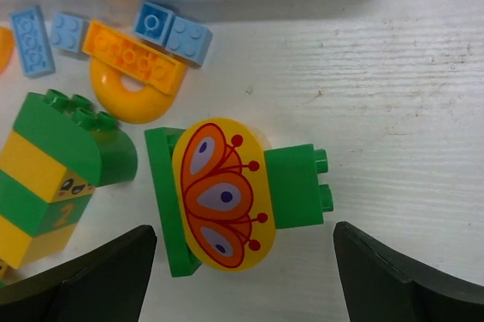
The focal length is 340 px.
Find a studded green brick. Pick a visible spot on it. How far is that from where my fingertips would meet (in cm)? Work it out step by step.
Where the fingertips would meet: at (243, 230), depth ≈ 14.9 cm
Studded green brick: at (300, 201), depth ≈ 13.1 cm
Forward = object depth - fingertip depth = 13.1 - 14.9 = -1.8 cm
Right of the fingertips ≈ 2.3 cm
Down from the fingertips ≈ -1.4 cm
Distance = √(forward² + right² + down²) = √((-1.8)² + 2.3² + (-1.4)²) = 3.2 cm
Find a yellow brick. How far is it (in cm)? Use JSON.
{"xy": [23, 161], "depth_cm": 14.8}
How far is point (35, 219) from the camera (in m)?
0.151
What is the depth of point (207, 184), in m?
0.136
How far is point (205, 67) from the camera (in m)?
0.161
